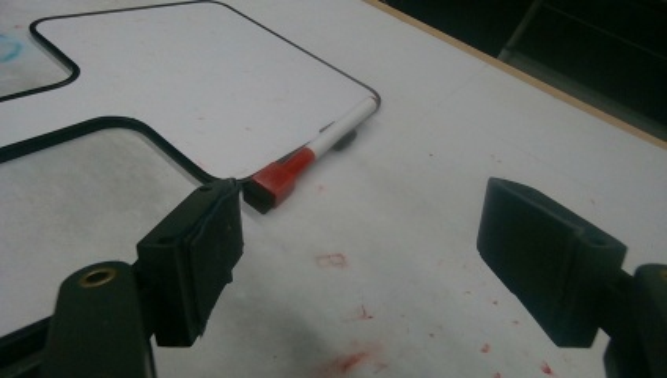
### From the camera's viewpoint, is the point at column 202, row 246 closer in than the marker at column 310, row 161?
Yes

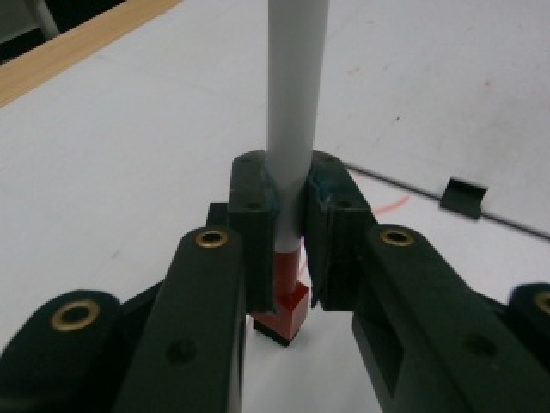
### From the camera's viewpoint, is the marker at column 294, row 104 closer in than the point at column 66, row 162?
Yes

